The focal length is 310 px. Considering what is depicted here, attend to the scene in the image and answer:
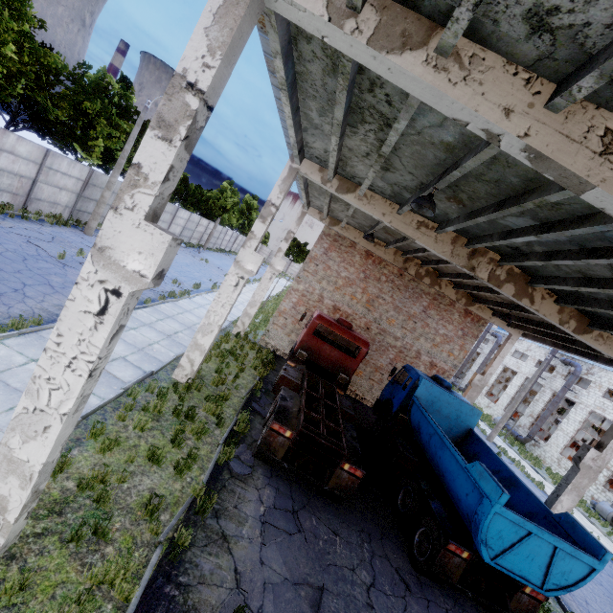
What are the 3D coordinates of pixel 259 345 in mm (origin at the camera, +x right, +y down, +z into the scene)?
(-2697, 2207, 17438)

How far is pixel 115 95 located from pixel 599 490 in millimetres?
47747

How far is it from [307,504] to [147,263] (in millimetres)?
7456

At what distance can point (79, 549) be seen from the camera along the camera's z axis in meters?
4.60

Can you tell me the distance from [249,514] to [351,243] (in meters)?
13.4

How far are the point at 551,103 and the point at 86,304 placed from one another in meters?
5.43

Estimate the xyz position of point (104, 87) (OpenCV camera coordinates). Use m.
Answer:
(-14.40, -15.63, 21.89)

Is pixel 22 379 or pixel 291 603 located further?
pixel 22 379

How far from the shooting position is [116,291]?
355cm

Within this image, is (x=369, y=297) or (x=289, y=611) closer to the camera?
(x=289, y=611)

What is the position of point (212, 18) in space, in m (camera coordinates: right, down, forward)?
(-0.97, -2.97, 3.16)

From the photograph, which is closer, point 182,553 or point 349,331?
point 182,553

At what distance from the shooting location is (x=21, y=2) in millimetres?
13906

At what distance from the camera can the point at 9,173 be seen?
48.9 feet

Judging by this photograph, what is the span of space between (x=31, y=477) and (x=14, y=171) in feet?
58.8

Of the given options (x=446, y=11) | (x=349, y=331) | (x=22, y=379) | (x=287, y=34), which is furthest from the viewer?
(x=349, y=331)

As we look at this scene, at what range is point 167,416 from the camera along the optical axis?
820cm

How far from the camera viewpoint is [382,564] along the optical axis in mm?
7477

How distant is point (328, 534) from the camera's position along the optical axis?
24.1 feet

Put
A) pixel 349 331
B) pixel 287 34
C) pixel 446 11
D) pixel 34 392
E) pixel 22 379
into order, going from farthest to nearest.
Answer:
pixel 349 331 > pixel 22 379 > pixel 287 34 > pixel 34 392 > pixel 446 11

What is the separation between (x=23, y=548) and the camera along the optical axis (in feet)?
14.0

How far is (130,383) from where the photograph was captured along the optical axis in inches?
329

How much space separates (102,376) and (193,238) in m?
32.9
